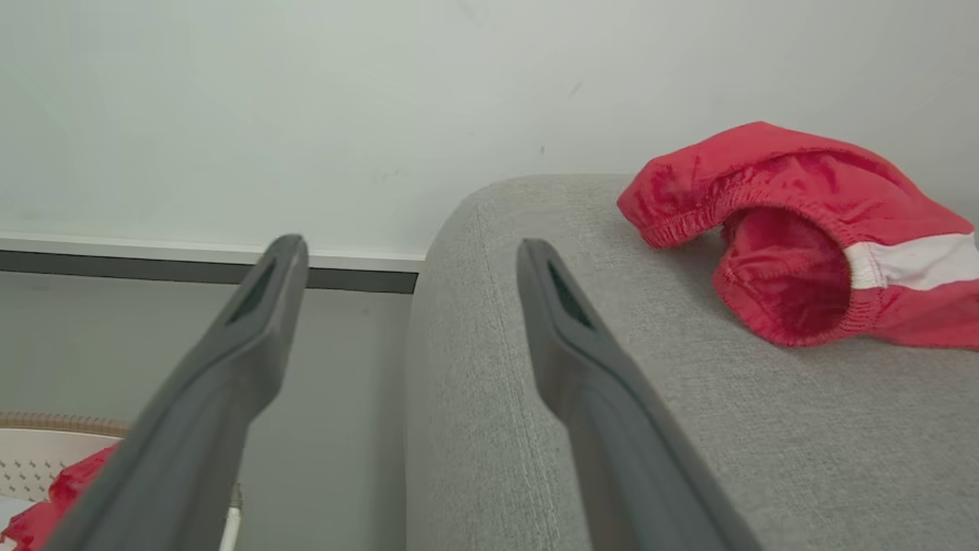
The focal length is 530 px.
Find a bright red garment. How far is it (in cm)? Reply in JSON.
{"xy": [854, 262], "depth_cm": 24.0}
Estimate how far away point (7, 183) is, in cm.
72.0
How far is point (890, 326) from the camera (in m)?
0.247
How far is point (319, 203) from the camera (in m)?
0.750
